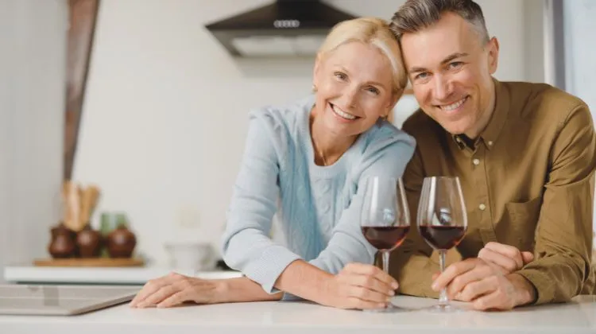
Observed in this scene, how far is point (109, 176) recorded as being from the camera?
3.94m

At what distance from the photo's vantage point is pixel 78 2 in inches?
158

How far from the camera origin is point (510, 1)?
3.76 m

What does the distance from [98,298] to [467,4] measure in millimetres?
1050

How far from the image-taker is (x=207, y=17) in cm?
392

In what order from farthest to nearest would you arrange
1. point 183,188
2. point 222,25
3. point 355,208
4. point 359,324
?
point 183,188, point 222,25, point 355,208, point 359,324

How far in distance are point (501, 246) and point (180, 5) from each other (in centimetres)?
294

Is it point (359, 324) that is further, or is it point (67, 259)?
point (67, 259)

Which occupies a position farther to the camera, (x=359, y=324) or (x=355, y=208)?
(x=355, y=208)

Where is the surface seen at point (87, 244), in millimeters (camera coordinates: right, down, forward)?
(-1079, 398, 3641)

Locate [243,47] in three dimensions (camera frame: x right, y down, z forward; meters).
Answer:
(-0.28, -0.61, 3.64)

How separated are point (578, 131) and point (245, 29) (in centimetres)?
197

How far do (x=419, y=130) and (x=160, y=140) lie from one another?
2.34 m

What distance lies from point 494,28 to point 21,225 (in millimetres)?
2665

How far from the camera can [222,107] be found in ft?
12.8

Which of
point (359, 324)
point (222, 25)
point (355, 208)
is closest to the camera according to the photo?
point (359, 324)

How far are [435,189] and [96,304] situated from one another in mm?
627

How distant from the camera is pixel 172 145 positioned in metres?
3.91

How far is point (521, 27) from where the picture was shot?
12.3 feet

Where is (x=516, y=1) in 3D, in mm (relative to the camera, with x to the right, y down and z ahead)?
(1158, -872, 3750)

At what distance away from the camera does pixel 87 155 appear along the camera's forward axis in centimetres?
397

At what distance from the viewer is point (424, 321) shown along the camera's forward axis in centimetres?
107

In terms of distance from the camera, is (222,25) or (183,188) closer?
(222,25)
